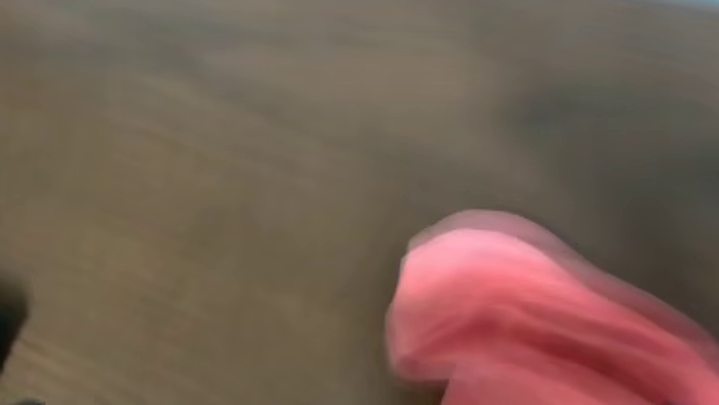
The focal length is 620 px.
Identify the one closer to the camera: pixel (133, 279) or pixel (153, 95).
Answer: pixel (133, 279)
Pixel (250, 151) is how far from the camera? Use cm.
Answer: 29.5
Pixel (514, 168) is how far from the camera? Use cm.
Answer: 26.6
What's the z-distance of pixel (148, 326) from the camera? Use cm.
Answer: 25.8
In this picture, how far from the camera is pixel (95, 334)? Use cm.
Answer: 26.0
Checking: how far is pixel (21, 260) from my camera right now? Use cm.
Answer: 28.6
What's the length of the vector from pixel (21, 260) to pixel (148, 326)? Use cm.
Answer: 8.0
